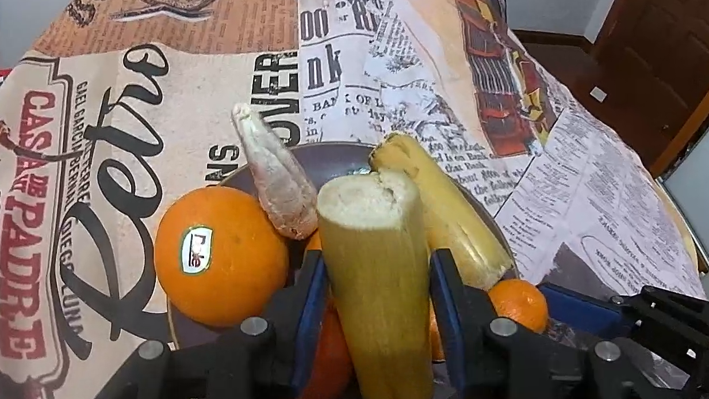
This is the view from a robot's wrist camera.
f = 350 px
Do you know how wide the pale tapered root is?
1.9 cm.
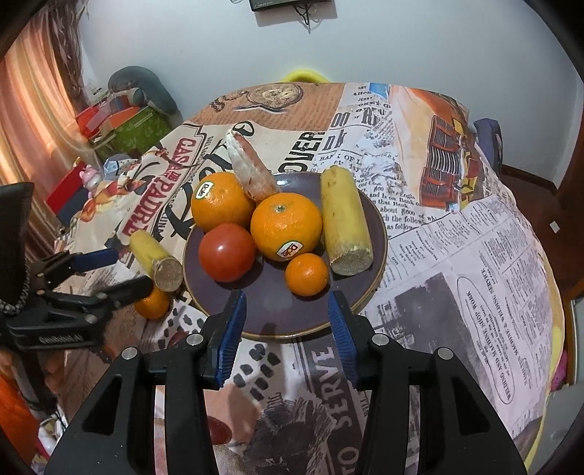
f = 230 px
Do you know how wide the tomato is?
5.0 cm.
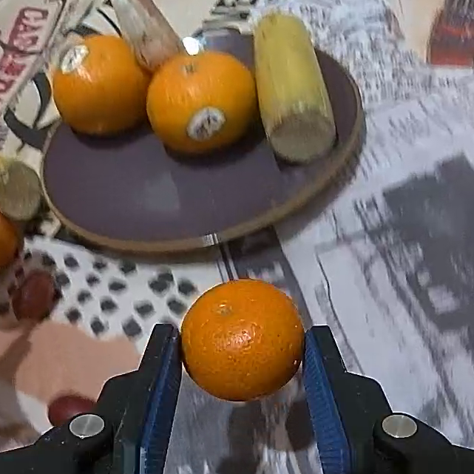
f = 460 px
Do you know how wide the small mandarin is?
3.2 cm.
